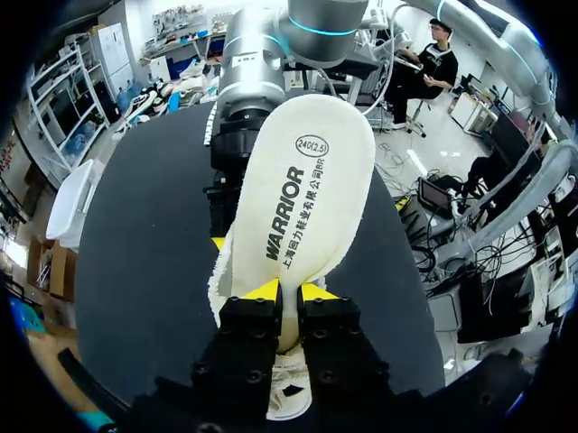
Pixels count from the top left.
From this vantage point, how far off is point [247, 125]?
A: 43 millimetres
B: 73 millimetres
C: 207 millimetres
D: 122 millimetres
C: 207 millimetres
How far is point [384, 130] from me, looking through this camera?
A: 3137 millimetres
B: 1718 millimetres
B: 1718 millimetres
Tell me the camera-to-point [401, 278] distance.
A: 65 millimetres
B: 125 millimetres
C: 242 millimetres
C: 242 millimetres
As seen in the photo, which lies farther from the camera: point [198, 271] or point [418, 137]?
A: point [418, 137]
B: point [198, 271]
A: point [418, 137]
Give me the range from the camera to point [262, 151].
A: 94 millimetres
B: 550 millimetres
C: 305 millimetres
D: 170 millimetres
A: 94 millimetres
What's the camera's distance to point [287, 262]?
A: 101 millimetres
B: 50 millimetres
A: 101 millimetres
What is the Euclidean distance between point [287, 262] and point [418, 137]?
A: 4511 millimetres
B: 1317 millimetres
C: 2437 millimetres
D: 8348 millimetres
C: 2437 millimetres
